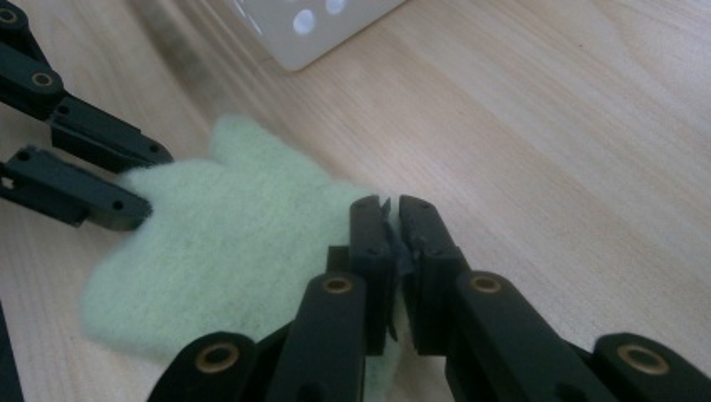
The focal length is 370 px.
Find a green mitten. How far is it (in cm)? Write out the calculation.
Pixel: (210, 272)
Opposite edges: (146, 355), (278, 139)
Apparent size = sqrt((278 - 146)^2 + (355 - 139)^2) = 253 px
Real size ≈ 6.7 cm
Depth = focal length * real size / apparent size = 370 * 6.7 / 253 = 9.8 cm
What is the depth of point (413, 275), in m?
0.078
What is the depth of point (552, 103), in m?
0.133
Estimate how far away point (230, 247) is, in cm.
9.5
